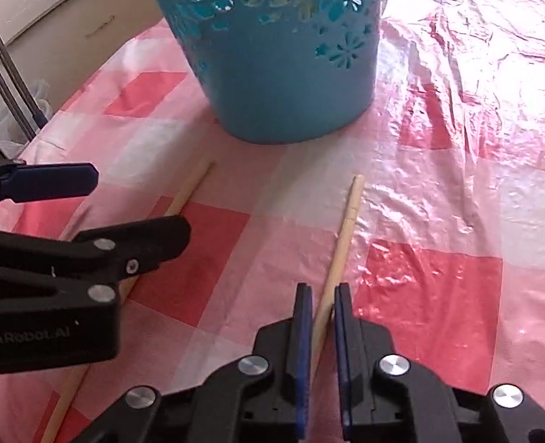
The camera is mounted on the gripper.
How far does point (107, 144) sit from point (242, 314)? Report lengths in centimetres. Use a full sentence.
The segment joining point (242, 314) and point (107, 144) has a length of 16.1 centimetres.
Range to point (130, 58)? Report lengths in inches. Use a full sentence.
Point (130, 58) sits 11.7 inches from the camera.
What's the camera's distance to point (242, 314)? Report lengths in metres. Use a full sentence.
Point (242, 314) lies at roughly 0.135 metres from the camera.
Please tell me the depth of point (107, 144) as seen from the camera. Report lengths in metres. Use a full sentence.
The estimated depth of point (107, 144) from the camera is 0.225 metres.
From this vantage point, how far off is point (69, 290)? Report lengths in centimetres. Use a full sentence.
From where the picture was taken, point (69, 290) is about 8.0 centimetres away.
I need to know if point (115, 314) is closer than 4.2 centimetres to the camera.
No
